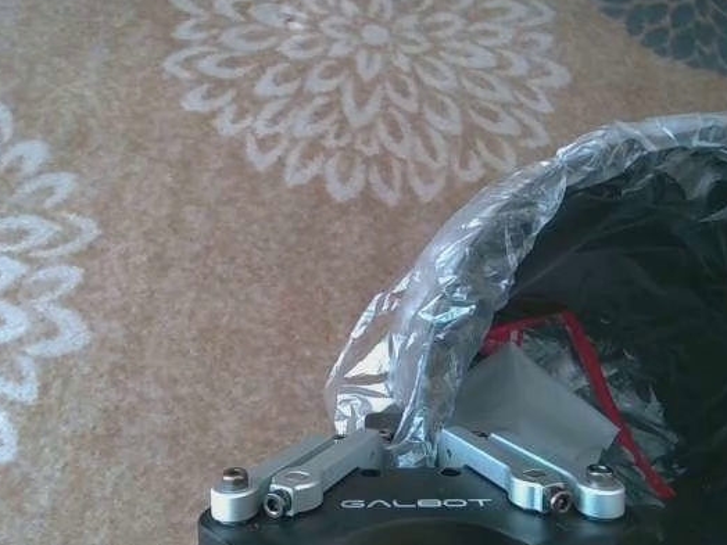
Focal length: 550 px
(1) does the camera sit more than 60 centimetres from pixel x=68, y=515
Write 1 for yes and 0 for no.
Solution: 0
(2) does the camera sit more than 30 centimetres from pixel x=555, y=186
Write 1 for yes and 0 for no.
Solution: 0
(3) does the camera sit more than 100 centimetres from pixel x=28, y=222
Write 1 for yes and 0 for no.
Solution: 0
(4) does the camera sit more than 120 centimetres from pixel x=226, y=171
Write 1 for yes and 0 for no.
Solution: 0
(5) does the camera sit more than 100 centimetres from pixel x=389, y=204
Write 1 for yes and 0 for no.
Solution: 0
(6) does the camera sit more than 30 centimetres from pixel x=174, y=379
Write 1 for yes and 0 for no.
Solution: 1
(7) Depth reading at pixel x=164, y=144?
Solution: Around 54.4 centimetres
